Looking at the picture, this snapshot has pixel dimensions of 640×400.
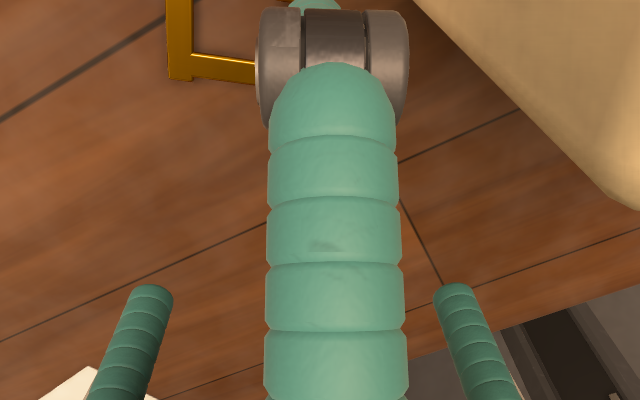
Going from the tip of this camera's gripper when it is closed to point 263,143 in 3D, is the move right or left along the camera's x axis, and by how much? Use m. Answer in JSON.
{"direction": "left", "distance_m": 0.031}

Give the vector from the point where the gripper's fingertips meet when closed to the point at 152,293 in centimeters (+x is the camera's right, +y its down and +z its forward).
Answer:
(-4.9, 2.1, 0.6)

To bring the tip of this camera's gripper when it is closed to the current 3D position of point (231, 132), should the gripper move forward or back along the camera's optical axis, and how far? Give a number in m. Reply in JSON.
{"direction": "forward", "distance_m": 0.131}

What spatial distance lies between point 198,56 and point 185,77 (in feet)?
0.047

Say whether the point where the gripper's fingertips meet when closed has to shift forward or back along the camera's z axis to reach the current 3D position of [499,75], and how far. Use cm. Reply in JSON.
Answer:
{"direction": "back", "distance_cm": 4.7}

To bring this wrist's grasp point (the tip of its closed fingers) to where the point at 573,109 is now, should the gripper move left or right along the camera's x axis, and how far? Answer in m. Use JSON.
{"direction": "right", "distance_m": 0.038}

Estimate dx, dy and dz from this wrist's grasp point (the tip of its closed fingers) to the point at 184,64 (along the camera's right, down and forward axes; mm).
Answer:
(-69, -80, 102)

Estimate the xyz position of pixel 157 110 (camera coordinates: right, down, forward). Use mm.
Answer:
(-94, -52, 252)

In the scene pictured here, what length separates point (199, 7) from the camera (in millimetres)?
220

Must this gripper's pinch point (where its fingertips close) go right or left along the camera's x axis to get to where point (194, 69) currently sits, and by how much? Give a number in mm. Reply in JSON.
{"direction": "left", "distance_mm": 64}

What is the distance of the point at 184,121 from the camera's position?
256 mm

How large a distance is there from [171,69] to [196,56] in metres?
0.016

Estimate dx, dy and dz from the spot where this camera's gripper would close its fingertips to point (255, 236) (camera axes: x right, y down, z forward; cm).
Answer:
(-4.2, 1.8, 18.0)

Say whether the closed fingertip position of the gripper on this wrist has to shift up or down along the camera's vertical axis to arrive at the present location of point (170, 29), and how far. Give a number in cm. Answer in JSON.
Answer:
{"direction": "up", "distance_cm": 9.5}

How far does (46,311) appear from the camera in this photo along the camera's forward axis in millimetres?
347

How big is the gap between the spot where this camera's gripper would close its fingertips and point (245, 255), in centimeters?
20.0

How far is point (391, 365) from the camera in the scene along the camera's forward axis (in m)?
0.038

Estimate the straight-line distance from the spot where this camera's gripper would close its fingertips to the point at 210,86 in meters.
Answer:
0.146

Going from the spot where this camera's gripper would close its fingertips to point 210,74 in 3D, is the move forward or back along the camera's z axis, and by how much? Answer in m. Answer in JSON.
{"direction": "forward", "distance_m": 0.106}

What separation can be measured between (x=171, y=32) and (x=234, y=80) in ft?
0.127
